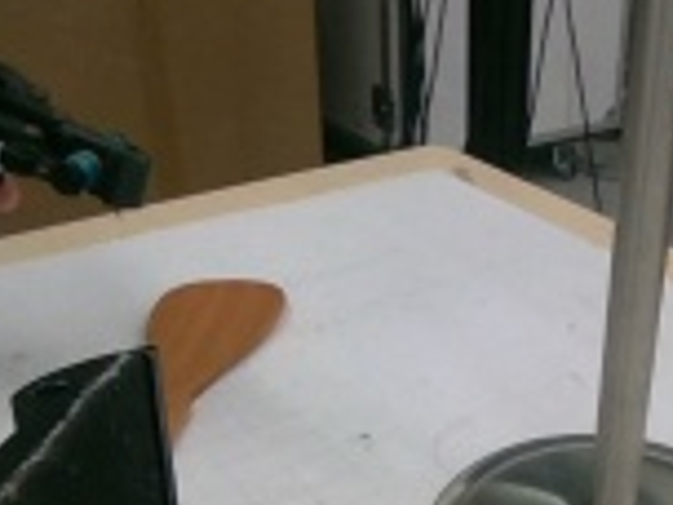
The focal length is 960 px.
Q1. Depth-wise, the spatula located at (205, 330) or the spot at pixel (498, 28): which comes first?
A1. the spatula located at (205, 330)

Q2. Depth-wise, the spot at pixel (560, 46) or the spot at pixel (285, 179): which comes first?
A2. the spot at pixel (285, 179)

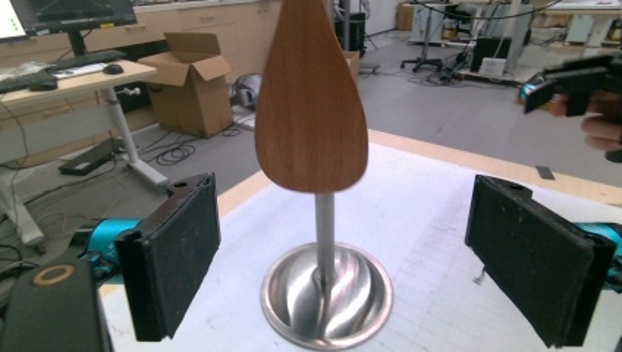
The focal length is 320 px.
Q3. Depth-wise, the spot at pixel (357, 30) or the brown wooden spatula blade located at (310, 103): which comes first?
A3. the brown wooden spatula blade located at (310, 103)

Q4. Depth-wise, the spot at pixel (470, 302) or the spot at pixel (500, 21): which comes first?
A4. the spot at pixel (470, 302)

